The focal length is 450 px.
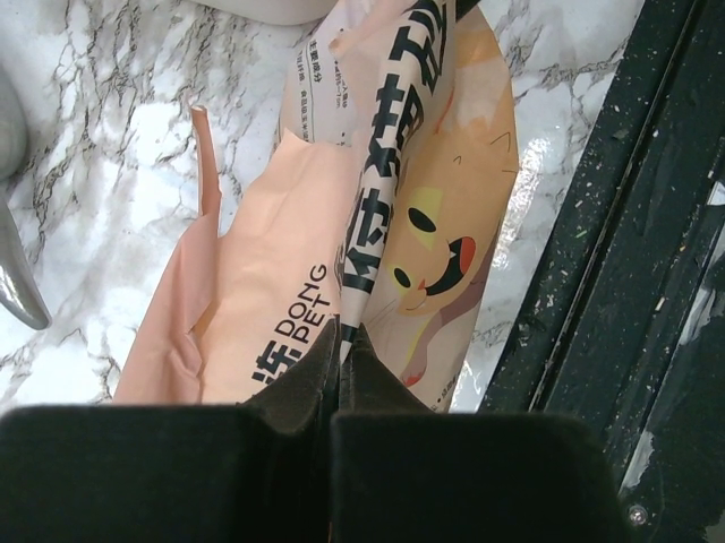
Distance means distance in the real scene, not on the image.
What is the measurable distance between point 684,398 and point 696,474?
4.6cm

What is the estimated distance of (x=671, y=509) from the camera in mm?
267

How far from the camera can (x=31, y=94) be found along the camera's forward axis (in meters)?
0.28

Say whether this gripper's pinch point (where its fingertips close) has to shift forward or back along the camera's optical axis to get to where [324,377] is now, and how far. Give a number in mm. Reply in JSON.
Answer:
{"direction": "back", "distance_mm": 54}

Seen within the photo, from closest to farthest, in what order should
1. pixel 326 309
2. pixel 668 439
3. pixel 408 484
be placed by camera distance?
pixel 408 484 < pixel 326 309 < pixel 668 439

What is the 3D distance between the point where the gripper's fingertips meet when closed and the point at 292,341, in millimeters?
21

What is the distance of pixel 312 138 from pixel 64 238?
0.19 meters

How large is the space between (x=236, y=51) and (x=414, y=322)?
22.2cm

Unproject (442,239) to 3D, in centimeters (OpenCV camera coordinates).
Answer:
(3.0, -1.5, 17.2)

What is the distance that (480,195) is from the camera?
0.19m

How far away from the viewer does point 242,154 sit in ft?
0.92

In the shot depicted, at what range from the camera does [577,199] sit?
0.29 meters

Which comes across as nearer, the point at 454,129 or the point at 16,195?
the point at 454,129

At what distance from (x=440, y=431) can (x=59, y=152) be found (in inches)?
13.11

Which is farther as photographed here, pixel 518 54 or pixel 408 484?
pixel 518 54

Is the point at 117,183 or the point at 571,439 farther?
the point at 117,183

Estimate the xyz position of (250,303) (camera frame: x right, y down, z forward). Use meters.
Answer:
(-0.043, 0.010, 0.168)

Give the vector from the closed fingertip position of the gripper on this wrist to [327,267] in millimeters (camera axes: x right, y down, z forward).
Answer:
(-7, -22, 15)

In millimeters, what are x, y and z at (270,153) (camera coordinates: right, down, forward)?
(-60, -78, 280)

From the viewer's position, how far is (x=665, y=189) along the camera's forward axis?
10.99 inches

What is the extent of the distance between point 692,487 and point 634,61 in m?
0.27

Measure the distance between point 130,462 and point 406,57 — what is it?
113 millimetres

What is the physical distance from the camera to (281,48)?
0.28 m

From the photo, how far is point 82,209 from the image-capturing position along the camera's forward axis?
0.28 m

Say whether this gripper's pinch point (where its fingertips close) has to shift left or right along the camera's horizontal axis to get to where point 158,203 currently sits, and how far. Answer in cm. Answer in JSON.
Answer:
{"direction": "left", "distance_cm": 12.5}

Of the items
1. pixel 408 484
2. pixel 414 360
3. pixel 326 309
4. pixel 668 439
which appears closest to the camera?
pixel 408 484

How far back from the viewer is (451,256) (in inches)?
6.91
